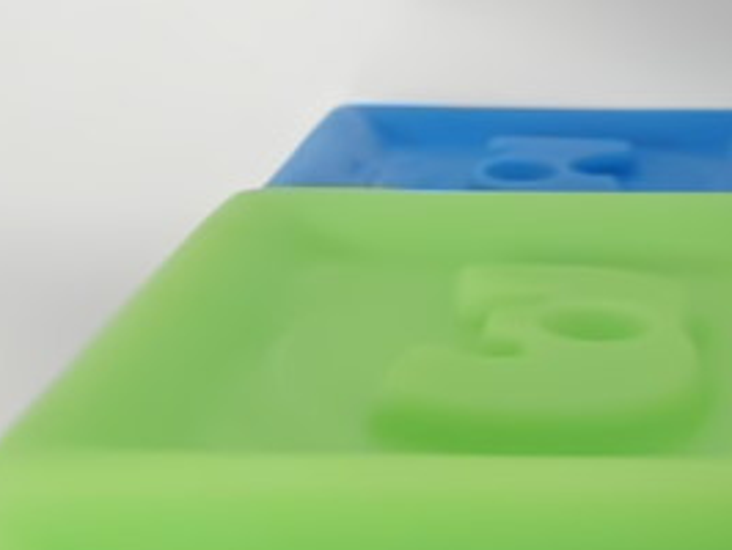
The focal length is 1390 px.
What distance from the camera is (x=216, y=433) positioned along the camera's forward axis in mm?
73

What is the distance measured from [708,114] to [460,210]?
0.065m

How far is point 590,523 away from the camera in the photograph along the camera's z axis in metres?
0.066

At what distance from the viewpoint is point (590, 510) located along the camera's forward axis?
6.6cm

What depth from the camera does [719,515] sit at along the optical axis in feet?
0.213

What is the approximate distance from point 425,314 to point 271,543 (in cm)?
2.4

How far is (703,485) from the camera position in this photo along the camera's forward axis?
0.215 feet

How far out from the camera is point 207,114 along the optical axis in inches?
6.61

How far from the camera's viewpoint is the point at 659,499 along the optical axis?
0.214 ft

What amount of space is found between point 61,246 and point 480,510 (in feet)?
0.386

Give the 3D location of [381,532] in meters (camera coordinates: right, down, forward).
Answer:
(0.001, 0.012, 0.067)

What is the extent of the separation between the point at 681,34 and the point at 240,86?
0.051 meters

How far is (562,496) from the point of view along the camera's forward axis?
66mm

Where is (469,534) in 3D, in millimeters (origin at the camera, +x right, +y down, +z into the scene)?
(5, 12, 66)

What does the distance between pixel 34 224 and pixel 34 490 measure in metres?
0.110

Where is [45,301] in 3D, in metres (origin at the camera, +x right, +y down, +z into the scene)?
(-0.038, 0.003, 0.178)

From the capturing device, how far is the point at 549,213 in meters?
0.101
